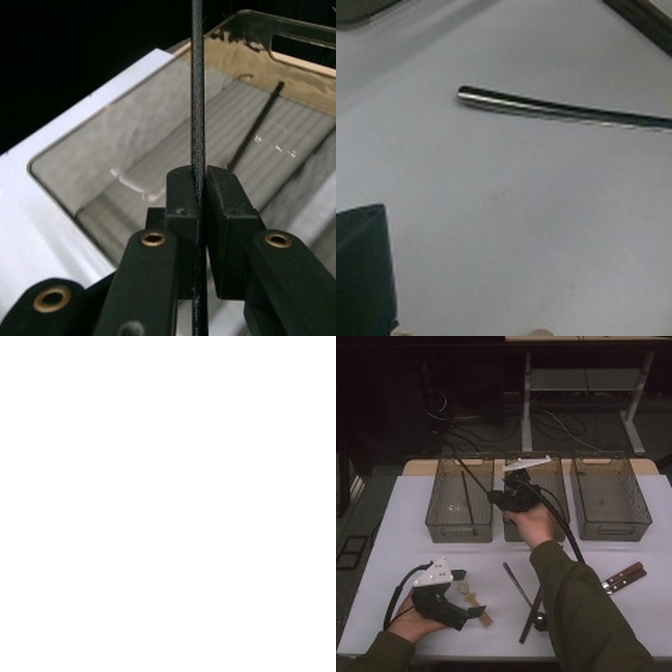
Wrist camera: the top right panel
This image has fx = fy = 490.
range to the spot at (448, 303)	13.9 centimetres
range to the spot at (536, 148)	17.9 centimetres
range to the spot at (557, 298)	14.0 centimetres
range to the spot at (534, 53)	21.6 centimetres
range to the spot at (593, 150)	17.9 centimetres
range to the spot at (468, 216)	15.9 centimetres
